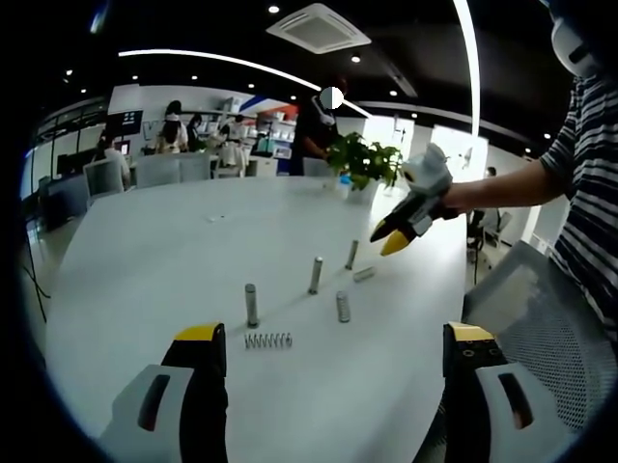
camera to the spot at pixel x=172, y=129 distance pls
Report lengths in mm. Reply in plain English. Roughly 1538 millimeters from the viewpoint.
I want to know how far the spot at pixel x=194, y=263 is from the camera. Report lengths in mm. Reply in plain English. 297 millimeters or so.
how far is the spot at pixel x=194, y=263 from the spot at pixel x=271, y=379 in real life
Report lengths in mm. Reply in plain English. About 240 millimeters, straight-line.
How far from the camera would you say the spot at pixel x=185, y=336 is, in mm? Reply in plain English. I'd say 78 millimeters.
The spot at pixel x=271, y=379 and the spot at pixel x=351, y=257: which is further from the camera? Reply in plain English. The spot at pixel x=351, y=257 is the more distant one.
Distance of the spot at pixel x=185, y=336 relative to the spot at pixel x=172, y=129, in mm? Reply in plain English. I get 2507 millimeters.
